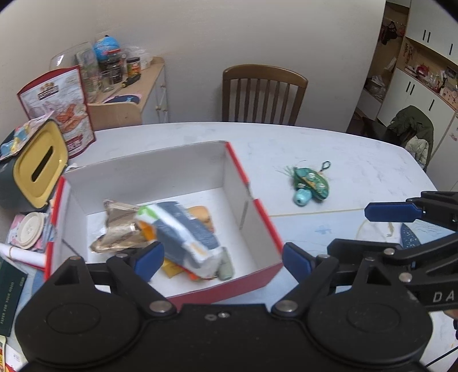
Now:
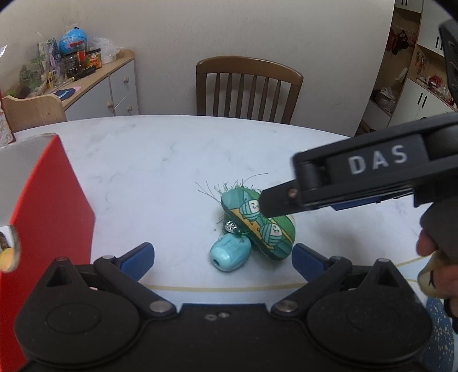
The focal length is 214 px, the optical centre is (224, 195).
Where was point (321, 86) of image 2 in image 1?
[321, 84]
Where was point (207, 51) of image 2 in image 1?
[227, 59]
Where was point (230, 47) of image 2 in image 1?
[247, 55]
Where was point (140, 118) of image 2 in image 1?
[214, 123]
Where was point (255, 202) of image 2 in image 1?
[311, 172]
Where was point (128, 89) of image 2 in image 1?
[163, 92]
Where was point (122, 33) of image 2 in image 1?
[151, 42]
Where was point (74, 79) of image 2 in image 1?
[125, 85]
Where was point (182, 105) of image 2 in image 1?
[206, 104]
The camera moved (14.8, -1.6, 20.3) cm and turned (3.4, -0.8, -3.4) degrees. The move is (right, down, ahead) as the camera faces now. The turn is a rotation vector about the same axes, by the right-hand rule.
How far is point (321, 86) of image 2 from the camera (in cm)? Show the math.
Match in image 1: (321, 84)
Lens distortion: too large to triangulate
Depth ≈ 90.2 cm
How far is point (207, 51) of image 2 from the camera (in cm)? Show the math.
Match in image 1: (227, 59)
Lens distortion: too large to triangulate
Depth ≈ 77.7 cm
